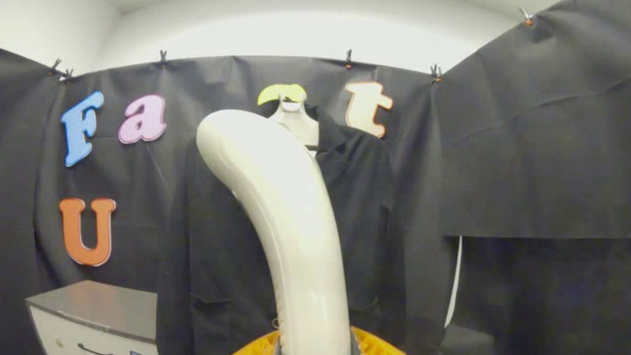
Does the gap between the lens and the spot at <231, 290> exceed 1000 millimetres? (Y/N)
N
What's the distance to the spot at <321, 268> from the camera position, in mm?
I'd say 112 millimetres.
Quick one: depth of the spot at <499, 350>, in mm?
That's 624 millimetres.
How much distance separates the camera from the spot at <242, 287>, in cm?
I'd say 44.5 centimetres.
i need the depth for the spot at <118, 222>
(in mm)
About 882 millimetres.
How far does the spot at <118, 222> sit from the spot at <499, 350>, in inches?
I'd say 57.5 inches.
